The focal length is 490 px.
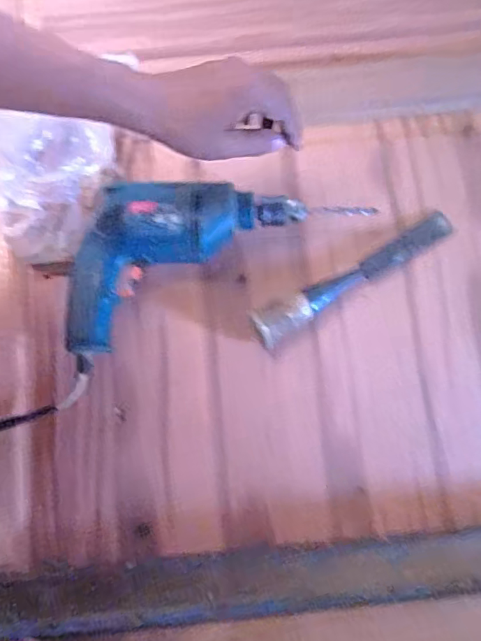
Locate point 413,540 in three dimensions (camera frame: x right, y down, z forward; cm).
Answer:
(16.3, 20.8, 46.8)

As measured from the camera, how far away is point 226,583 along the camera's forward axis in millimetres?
464

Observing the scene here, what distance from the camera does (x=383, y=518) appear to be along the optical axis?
47.7 cm

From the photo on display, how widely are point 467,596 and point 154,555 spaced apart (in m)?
0.301

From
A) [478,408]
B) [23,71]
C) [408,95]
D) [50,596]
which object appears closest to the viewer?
[23,71]

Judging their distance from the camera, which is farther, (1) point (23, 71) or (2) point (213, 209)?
(2) point (213, 209)

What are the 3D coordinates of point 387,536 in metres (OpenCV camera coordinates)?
(0.140, 0.206, 0.471)

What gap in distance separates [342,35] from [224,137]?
0.316 metres

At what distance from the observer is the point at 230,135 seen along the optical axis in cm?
40.5

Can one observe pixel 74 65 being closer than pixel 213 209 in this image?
Yes

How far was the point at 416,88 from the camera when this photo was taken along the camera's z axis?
588 mm

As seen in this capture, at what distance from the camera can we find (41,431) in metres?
0.495

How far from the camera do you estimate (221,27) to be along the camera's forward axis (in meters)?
0.604

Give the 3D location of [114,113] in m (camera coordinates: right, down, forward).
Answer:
(-0.094, -0.155, 0.370)

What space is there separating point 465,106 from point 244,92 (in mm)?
344

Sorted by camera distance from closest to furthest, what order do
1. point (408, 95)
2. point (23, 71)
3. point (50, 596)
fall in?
point (23, 71) < point (50, 596) < point (408, 95)

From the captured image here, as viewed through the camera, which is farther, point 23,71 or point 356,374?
point 356,374

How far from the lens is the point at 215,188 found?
0.492 meters

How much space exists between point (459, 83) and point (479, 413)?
0.391m

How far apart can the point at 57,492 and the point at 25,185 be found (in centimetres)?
30.6

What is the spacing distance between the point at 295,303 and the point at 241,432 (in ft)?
0.468

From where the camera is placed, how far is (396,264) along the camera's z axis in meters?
0.531

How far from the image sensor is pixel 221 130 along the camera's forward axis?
0.400 metres
